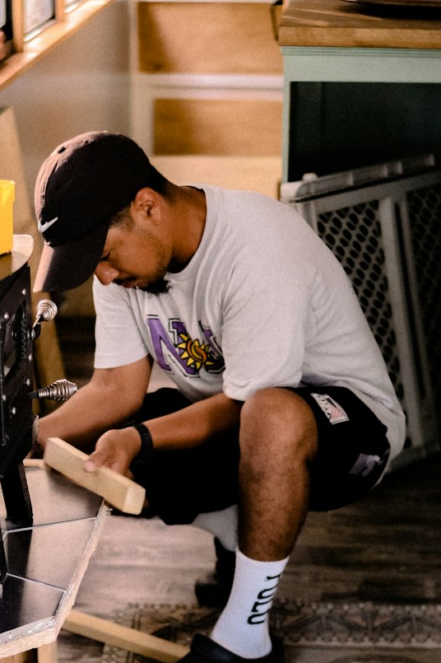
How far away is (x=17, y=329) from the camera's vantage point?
2.01 m

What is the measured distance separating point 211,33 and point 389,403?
4438mm

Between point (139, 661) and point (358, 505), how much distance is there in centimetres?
106

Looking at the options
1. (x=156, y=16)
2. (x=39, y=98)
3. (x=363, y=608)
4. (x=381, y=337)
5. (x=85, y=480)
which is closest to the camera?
(x=85, y=480)

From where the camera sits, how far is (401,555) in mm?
3420

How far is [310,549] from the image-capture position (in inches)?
136

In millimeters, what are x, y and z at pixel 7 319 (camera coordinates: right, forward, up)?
(-298, 1926, 17)

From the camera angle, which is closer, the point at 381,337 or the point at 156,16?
the point at 381,337

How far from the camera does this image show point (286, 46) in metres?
3.72

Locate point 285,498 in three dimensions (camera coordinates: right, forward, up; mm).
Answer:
(127, 2697, -328)

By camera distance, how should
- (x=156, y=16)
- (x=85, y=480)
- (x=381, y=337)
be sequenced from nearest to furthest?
(x=85, y=480) → (x=381, y=337) → (x=156, y=16)

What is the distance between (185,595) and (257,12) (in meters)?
4.46

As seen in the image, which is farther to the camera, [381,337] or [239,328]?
[381,337]

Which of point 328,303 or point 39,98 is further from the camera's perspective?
point 39,98

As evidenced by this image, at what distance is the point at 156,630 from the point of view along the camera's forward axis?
3.02 meters

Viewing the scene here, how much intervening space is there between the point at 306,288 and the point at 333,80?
3.79 ft

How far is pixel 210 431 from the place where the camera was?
2803 millimetres

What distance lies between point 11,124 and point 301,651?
1976 millimetres

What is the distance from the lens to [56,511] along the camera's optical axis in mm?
2357

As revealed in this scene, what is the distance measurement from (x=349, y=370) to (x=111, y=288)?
0.53 metres

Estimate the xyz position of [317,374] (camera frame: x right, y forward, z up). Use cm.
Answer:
(21, 291, -9)

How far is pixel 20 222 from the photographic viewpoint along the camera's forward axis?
4.22 metres

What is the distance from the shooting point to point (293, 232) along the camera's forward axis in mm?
2824
